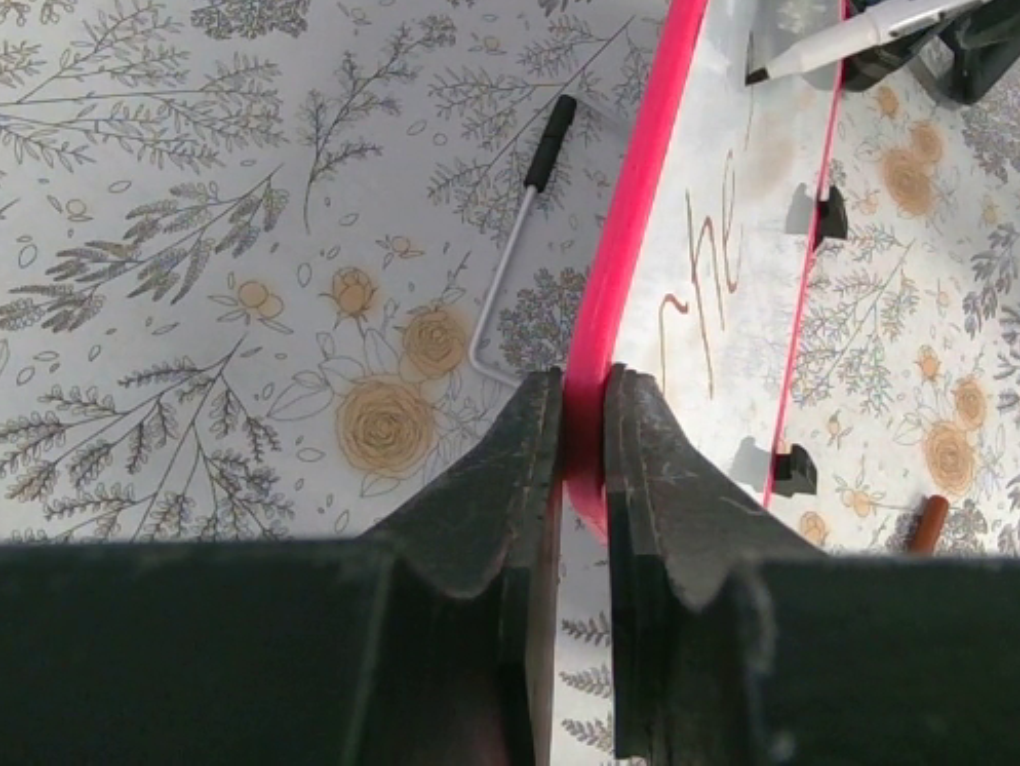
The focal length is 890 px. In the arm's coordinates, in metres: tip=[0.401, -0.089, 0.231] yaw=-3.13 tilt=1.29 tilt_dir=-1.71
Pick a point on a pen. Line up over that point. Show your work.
Pen: pixel (938, 1)
Spot straight below the gripper: (323, 523)
Offset right in the image ≈ 0.092 m
Offset up in the image ≈ 0.112 m
Image right, in the arm's axes = (cos(yaw), sin(yaw)) = (cos(-3.13), sin(-3.13)) = (-1.000, -0.012)
Image up, in the arm's axes = (-sin(yaw), cos(yaw)) = (0.012, -1.000)
Move = offset right × image right + offset up × image up = 0.092 × (-1.000, -0.012) + 0.112 × (0.012, -1.000) = (-0.091, -0.113) m
Target = tip + move = (0.401, -0.089) + (-0.091, -0.113) = (0.310, -0.202) m
Length of the move = √((-0.091)² + (-0.113)²) = 0.145 m
Lined up to begin with (within 0.02 m)? 0.145 ≥ 0.02, so no
